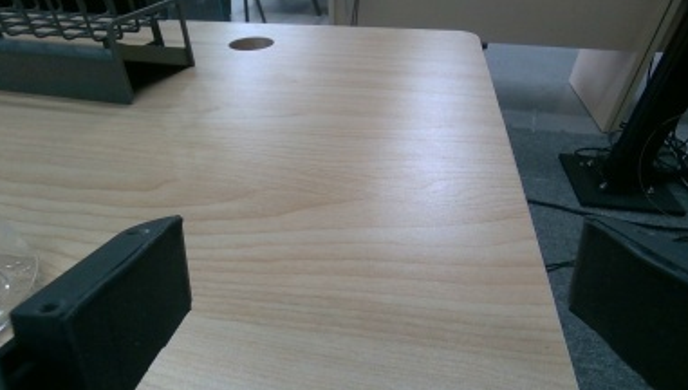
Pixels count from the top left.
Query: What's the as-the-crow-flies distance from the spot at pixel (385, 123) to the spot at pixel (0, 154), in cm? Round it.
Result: 25 centimeters.
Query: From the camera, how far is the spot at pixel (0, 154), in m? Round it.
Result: 0.25 meters.
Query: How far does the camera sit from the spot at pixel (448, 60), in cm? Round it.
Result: 39 centimeters.
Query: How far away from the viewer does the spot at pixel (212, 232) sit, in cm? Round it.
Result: 19 centimeters.
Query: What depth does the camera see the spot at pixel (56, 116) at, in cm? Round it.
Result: 30 centimeters.
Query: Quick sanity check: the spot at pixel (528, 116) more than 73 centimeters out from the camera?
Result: Yes.
